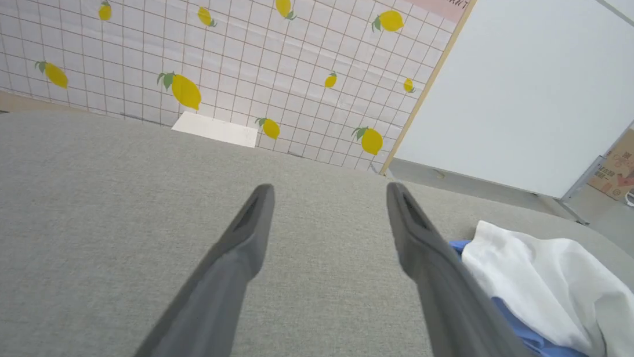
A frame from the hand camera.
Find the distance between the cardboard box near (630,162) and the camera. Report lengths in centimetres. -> 206.5 centimetres
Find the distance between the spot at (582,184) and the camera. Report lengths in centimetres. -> 142.7 centimetres
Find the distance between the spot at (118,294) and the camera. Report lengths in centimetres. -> 18.5 centimetres
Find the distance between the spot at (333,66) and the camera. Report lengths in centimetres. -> 81.2 centimetres
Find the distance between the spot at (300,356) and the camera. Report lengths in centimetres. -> 18.6 centimetres
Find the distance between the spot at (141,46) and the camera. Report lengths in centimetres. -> 73.4 centimetres
